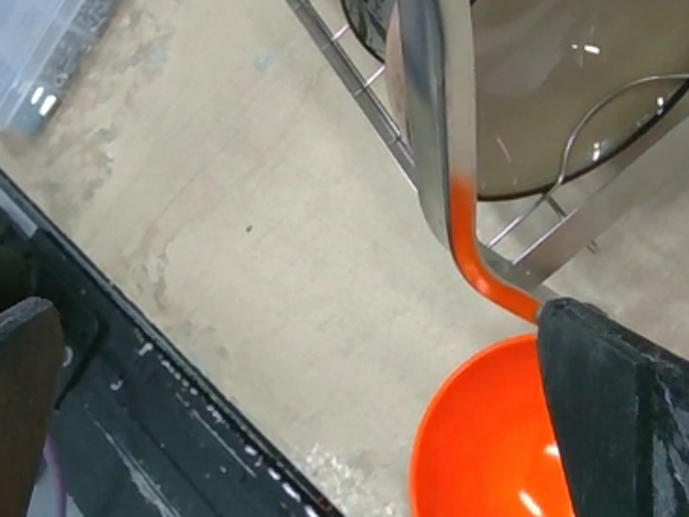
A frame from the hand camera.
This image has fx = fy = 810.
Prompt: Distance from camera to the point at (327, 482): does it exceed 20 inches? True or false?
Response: false

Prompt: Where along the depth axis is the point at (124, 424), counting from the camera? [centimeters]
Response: 50.4 centimeters

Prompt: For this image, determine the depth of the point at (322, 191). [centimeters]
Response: 46.5 centimeters

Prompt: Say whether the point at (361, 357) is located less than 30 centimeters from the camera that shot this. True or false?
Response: false

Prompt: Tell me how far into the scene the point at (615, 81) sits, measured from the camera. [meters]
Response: 0.320 meters

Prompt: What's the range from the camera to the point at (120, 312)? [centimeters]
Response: 53.3 centimeters

